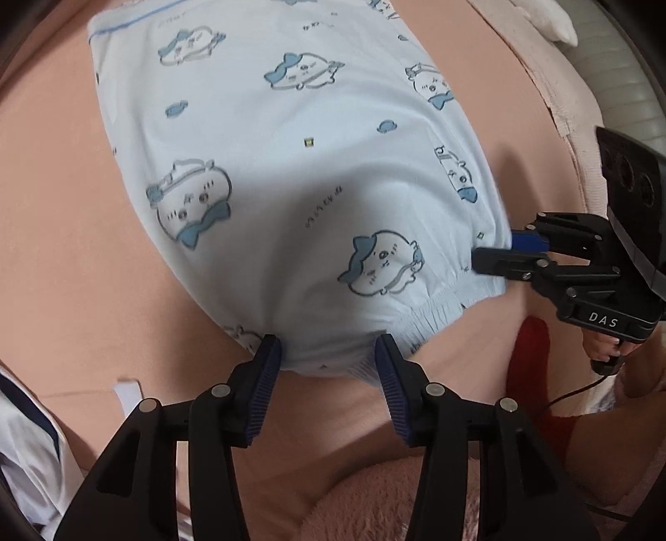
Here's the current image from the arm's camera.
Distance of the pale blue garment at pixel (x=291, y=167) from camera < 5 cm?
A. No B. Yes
A. No

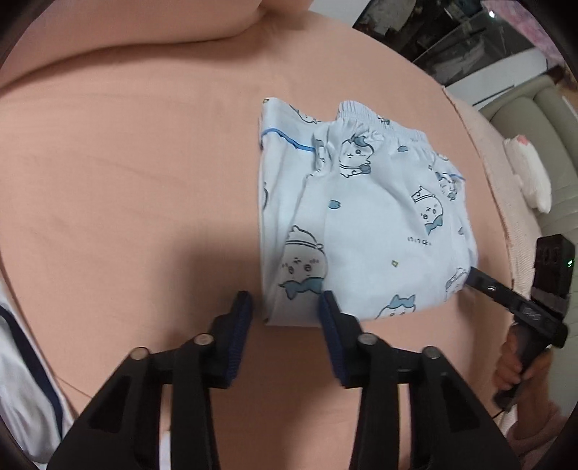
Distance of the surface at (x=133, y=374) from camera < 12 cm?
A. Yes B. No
A. Yes

